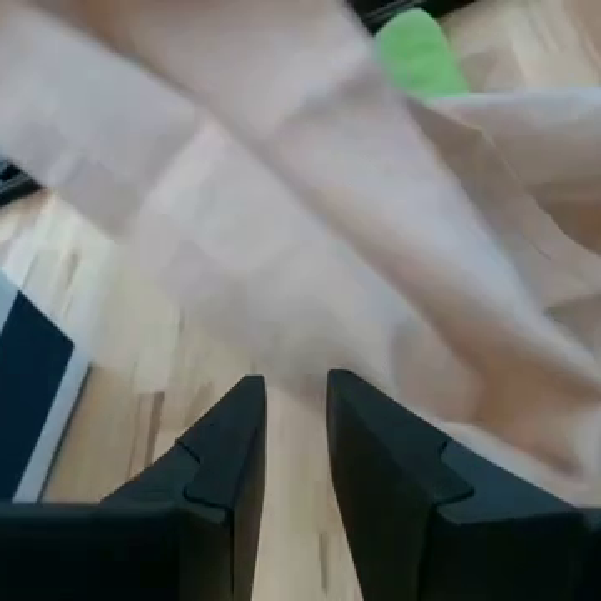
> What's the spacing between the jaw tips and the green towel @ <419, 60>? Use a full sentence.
The gap from the gripper tips to the green towel @ <419, 60> is around 0.381 m.
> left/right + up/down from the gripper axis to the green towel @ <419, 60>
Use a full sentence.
Aligning the claw with the green towel @ <419, 60> in the gripper frame takes 0.116 m right and 0.092 m up.
